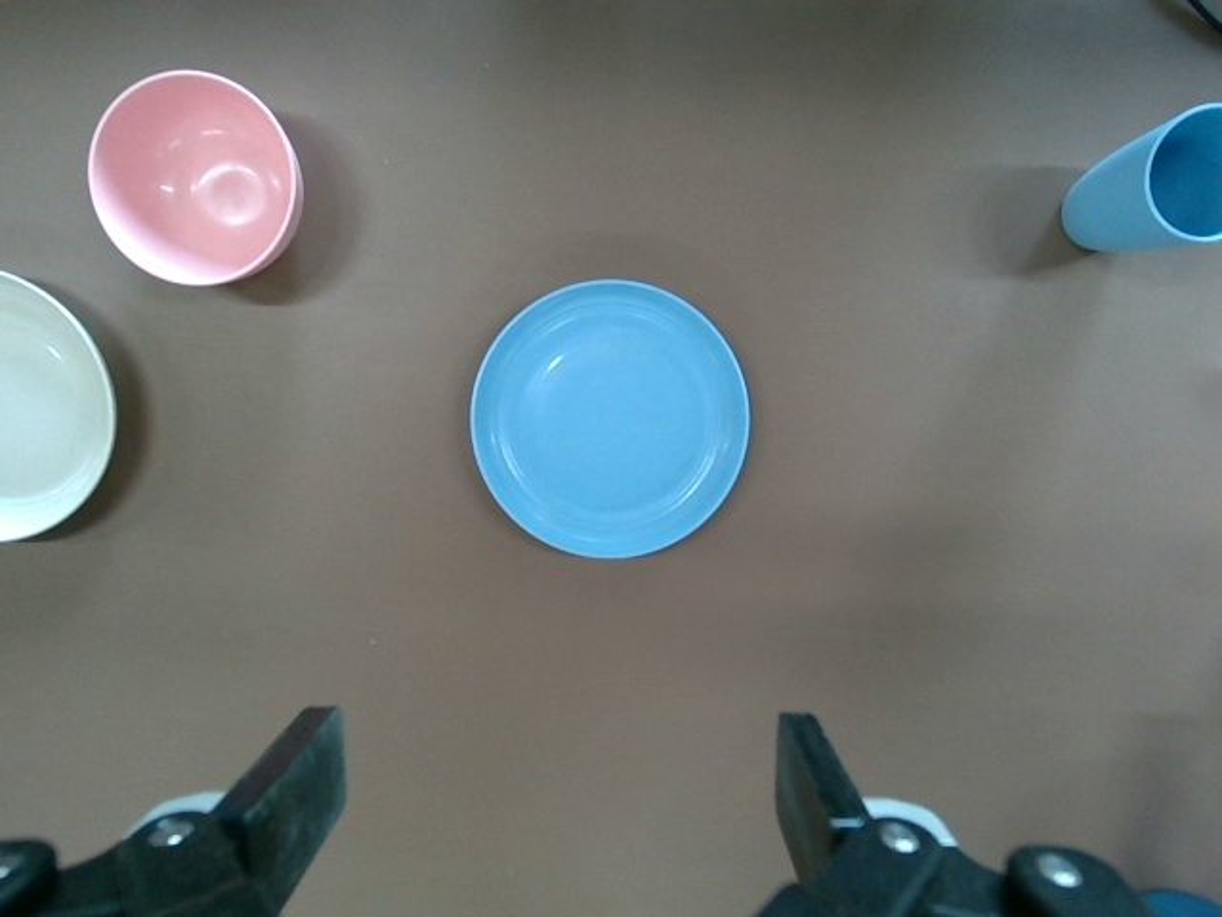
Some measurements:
(1) how wide the pink dish at pixel (193, 161) is?
Solution: I'd put it at 134 mm.
(2) In the real world, how wide is the blue plate at pixel (608, 405)?
Solution: Maybe 201 mm.
(3) What's the distance from my viewpoint to the blue plate at pixel (608, 405)?
Solution: 547 mm or so.
(4) How far off is the pink dish at pixel (193, 161) from whoever took this picture?
Solution: Maybe 511 mm.
